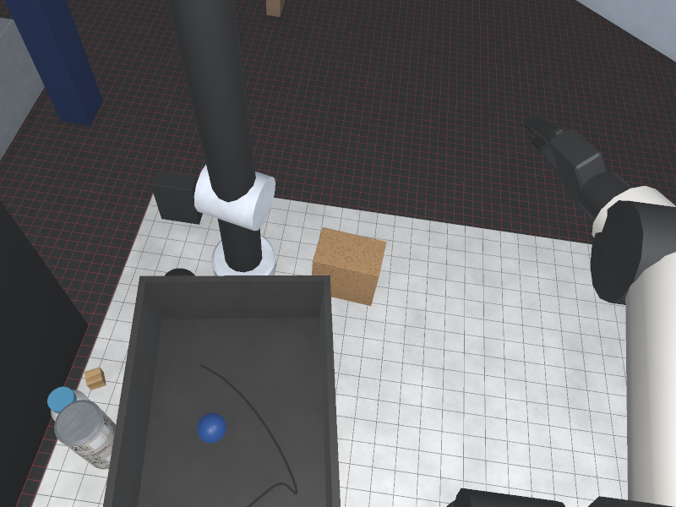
what is distance of the spot at x=306, y=477 to the camera
Answer in cm.
around 75.8 centimeters

How do the cube at x=95, y=378 and the can at x=86, y=432 compare, which is closer to the camera?
the can

Estimate how far from the lens the box at x=349, y=264 is. Answer in cm.
around 83.0 centimeters

Kindly provide the distance between the can at x=86, y=432 and the ball at x=211, y=427. Answer in cm.
around 16.0 centimeters

Can you tell how much farther the camera is from the spot at x=554, y=96 than from the ball at x=211, y=427 in cm?
around 159.4 centimeters

Distance, the cube at x=95, y=378 to the spot at x=401, y=160 in cm?
around 151.2 centimeters

The spot at x=211, y=14 is it farther from camera than the spot at x=596, y=261? Write 1 for yes and 0 for no.
0

